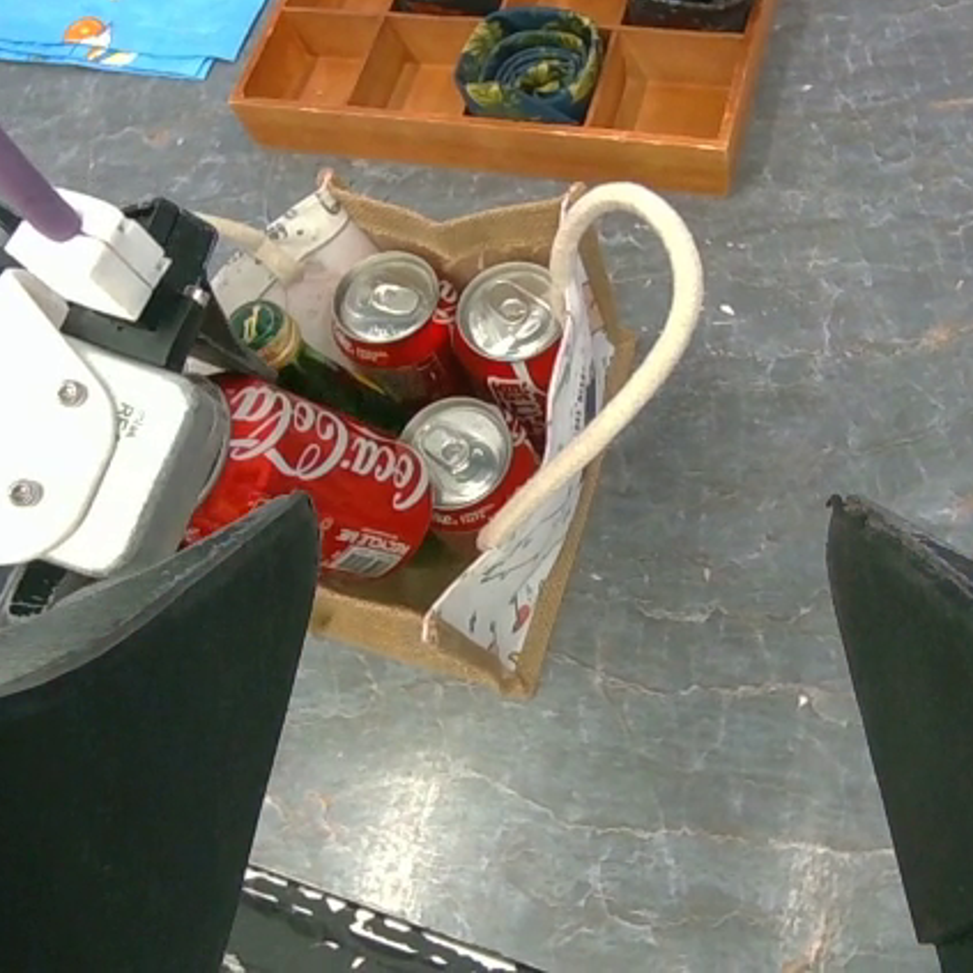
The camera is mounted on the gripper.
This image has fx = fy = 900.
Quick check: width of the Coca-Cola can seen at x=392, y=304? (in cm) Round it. around 6cm
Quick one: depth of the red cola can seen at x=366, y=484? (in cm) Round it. around 34cm
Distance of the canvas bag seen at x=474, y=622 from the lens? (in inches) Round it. around 15in
